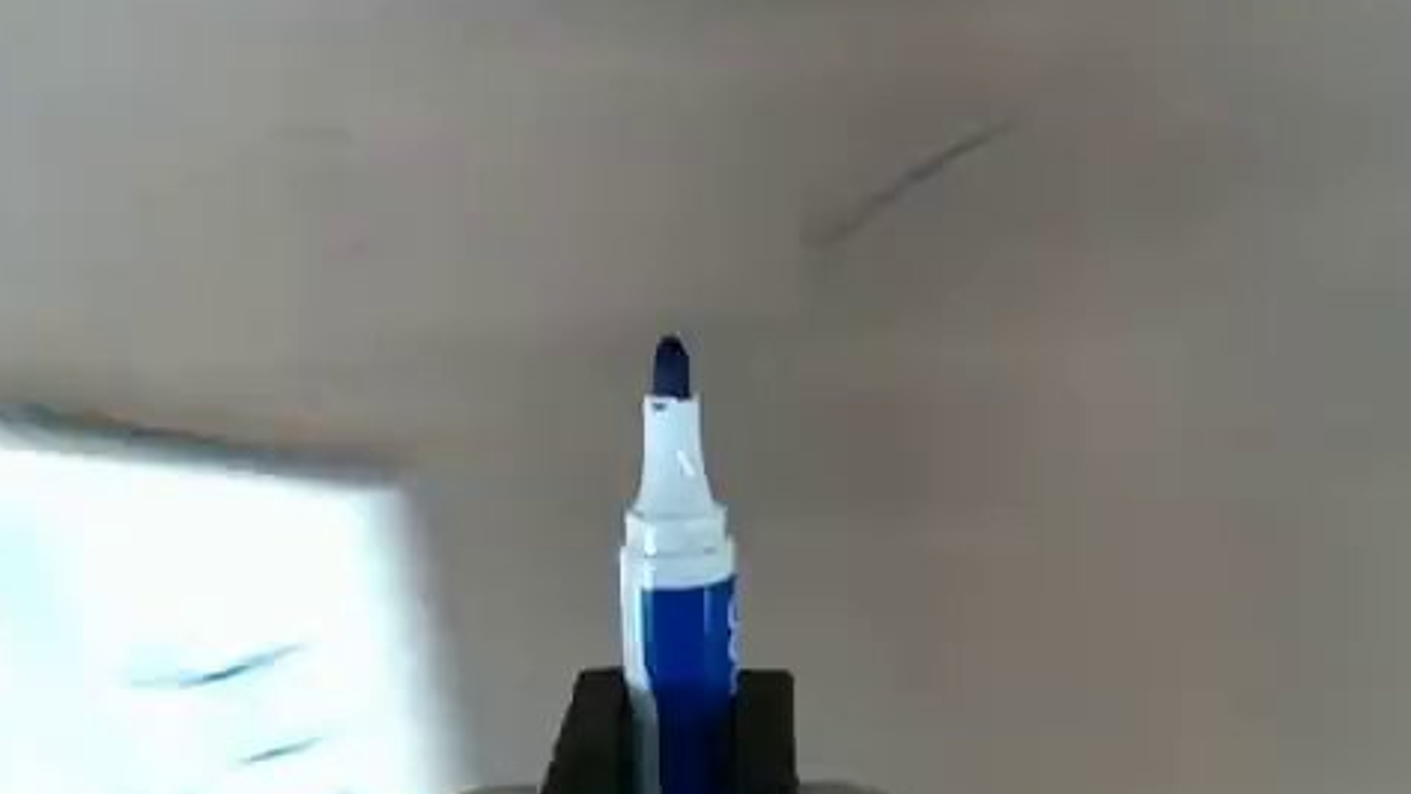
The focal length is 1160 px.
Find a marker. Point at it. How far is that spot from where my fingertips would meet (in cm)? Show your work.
Where the fingertips would meet: at (692, 717), depth ≈ 15.6 cm
Marker: at (675, 559), depth ≈ 14.0 cm
Ahead = object depth - fingertip depth = 14.0 - 15.6 = -1.6 cm
Right of the fingertips ≈ -0.1 cm
Down from the fingertips ≈ -2.5 cm
Straight-line distance = √(ahead² + right² + down²) = √((-1.6)² + (-0.1)² + (-2.5)²) = 3.0 cm
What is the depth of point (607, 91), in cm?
23.2
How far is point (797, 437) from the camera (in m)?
0.255
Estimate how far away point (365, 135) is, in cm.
25.4
